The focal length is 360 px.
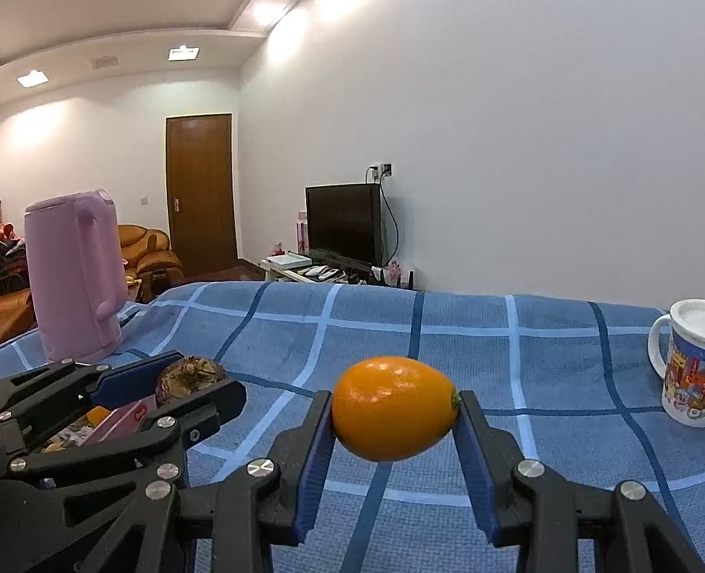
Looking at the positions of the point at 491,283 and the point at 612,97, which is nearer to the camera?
the point at 612,97

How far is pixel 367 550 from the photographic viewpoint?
156 millimetres

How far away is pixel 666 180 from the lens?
74.6 centimetres

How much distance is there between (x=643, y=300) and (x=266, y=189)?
332.3 centimetres

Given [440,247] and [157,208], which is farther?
[157,208]

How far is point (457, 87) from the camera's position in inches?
54.45

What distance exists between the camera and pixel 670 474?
151 millimetres

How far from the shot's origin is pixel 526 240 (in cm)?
126.2

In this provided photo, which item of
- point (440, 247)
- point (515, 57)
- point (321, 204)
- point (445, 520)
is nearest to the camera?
point (445, 520)

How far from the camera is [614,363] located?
0.287 meters

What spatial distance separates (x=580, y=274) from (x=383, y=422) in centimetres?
128.2

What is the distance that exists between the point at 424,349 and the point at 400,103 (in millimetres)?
1708

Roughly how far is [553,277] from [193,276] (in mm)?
4143

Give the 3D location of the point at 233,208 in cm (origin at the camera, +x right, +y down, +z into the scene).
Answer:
(-156.7, -103.1, 439.4)

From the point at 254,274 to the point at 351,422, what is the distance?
400.7 centimetres

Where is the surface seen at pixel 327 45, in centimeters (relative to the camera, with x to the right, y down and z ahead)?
(-23.6, -179.2, 218.4)

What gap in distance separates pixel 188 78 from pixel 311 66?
2.404 meters

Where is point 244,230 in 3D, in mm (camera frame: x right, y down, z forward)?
(-1361, -711, 4257)

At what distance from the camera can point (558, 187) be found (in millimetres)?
1099

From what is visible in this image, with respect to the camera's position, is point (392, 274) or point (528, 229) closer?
point (528, 229)

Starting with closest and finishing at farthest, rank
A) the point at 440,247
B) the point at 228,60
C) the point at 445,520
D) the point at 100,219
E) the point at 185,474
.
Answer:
1. the point at 185,474
2. the point at 445,520
3. the point at 100,219
4. the point at 440,247
5. the point at 228,60

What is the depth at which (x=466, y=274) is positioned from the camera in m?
1.554

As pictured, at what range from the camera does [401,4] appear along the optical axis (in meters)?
1.519
